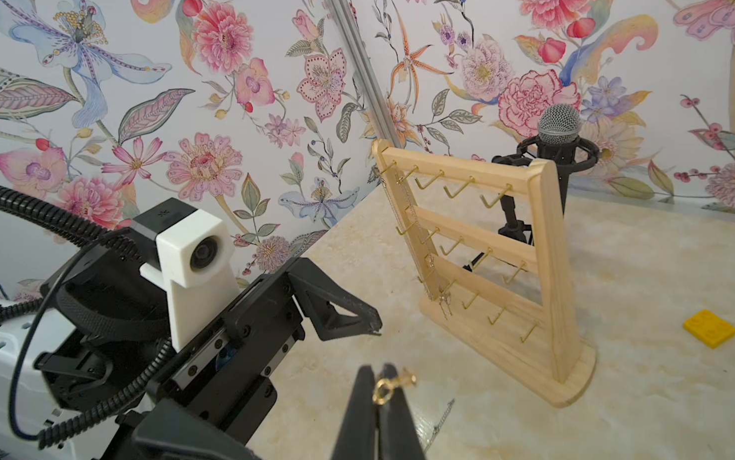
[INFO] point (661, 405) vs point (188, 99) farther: point (188, 99)
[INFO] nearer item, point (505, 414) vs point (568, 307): point (568, 307)
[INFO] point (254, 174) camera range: 79.3cm
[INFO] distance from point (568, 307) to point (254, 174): 68.1cm
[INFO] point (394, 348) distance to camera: 55.0cm
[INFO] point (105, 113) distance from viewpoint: 60.5cm
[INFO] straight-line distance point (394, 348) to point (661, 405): 32.7cm
